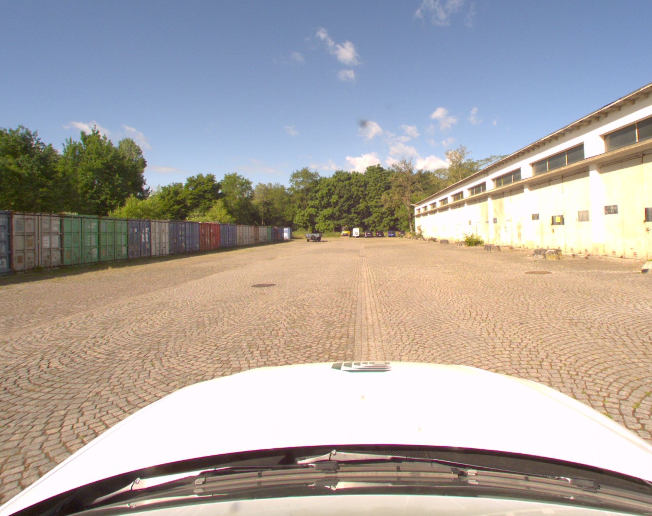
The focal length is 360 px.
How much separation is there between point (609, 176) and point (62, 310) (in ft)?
58.6

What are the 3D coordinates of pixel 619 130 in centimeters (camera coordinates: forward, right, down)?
(1212, 1095, -465)

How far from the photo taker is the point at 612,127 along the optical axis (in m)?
12.2

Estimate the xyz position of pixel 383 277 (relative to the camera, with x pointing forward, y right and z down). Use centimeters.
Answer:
(1171, 195, 62)

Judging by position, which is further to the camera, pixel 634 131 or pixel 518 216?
pixel 518 216

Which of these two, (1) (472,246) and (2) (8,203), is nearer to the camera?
(1) (472,246)

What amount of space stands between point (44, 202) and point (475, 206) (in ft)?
136

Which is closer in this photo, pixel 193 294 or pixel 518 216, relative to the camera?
pixel 193 294

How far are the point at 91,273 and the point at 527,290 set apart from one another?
702 inches

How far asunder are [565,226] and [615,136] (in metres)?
4.81

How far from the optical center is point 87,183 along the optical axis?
47.6 meters

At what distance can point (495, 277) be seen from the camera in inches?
398

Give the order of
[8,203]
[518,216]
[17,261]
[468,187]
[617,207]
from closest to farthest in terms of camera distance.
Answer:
[617,207] < [17,261] < [518,216] < [468,187] < [8,203]

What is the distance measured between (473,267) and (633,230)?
5.83 metres

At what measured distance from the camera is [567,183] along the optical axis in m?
15.6

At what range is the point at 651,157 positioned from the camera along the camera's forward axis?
10.7 meters

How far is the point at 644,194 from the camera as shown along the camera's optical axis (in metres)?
11.2

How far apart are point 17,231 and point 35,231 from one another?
2.79 ft

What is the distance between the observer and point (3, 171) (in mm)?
35853

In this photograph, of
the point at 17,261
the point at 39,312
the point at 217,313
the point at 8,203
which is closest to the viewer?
the point at 217,313

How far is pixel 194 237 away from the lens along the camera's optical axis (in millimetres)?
31803

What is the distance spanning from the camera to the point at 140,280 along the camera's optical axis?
14097 mm

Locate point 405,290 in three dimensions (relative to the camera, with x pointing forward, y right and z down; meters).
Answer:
(9.05, 2.05, 0.80)
